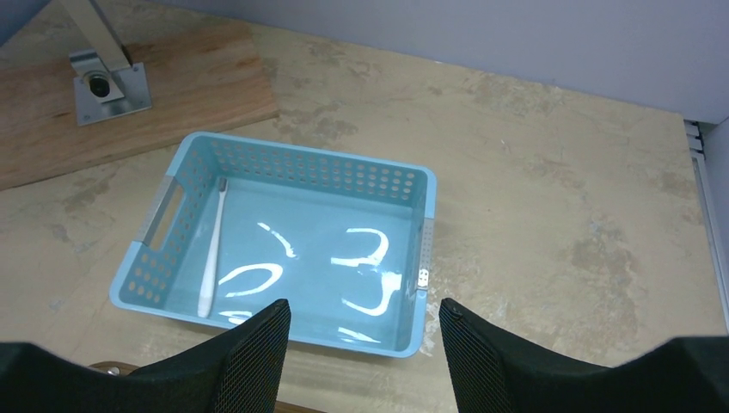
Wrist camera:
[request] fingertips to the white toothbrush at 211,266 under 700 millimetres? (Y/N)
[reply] Y
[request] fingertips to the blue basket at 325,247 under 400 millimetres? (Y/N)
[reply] Y
